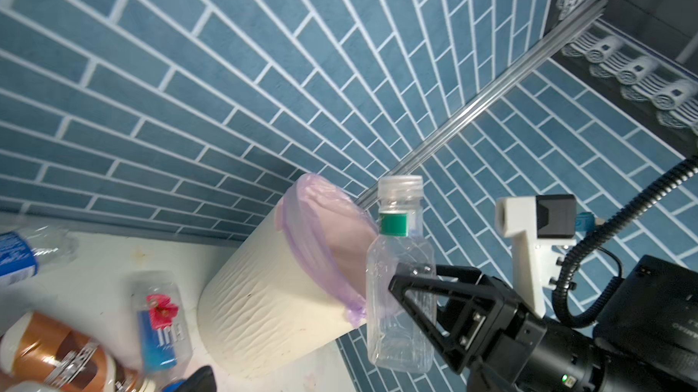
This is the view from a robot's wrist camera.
If the goal is to move the gripper toward the white bottle @ [400, 251], is the correct sideways direction left or right?
right
Compared with the white bottle @ [400, 251], is the brown bottle @ [43, 352] on the right or the left in the picture?
left
To put the white bottle @ [400, 251] at the brown bottle @ [43, 352], which way in the frame must it move? Answer with up or down.
down
Would the gripper's fingertips stop short of the brown bottle @ [43, 352] on a forward move of 6.9 centimetres? True or false?
True.
